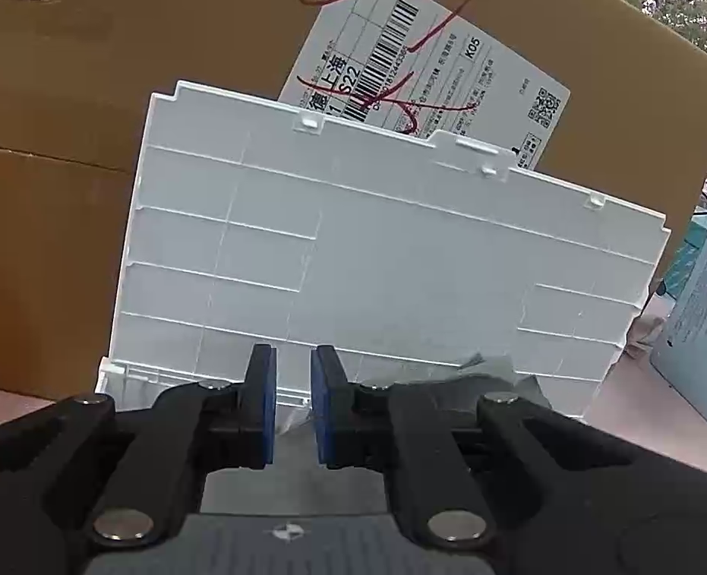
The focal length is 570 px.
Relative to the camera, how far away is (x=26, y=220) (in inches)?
8.48

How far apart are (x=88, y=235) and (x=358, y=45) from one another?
0.141 metres

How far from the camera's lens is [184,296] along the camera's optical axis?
0.595ft

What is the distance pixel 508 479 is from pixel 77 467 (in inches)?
2.55

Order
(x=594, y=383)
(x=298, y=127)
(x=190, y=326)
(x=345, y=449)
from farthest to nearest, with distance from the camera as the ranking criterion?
1. (x=594, y=383)
2. (x=190, y=326)
3. (x=298, y=127)
4. (x=345, y=449)

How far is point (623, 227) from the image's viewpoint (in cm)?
20.6

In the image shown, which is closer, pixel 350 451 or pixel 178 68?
pixel 350 451

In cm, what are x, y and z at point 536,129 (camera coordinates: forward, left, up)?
(25.8, -9.0, 7.4)

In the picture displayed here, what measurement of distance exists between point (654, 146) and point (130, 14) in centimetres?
27.5

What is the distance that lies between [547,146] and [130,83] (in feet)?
0.640

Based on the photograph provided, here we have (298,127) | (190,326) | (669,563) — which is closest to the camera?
(669,563)

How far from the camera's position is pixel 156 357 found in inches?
7.44

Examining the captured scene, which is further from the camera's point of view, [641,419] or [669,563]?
[641,419]

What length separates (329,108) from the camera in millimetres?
228

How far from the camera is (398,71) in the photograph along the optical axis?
22.8 cm

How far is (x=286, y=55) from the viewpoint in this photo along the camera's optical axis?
0.699ft

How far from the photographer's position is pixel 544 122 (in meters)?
0.257

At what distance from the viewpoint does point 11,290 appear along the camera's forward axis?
0.757ft

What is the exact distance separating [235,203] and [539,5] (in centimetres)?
17.2

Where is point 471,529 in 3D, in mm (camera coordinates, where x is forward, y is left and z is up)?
(64, -15, -29)

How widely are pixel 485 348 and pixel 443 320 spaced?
24 millimetres

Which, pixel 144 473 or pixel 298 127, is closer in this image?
pixel 144 473

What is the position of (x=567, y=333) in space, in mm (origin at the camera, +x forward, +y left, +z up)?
(223, -88, -20)
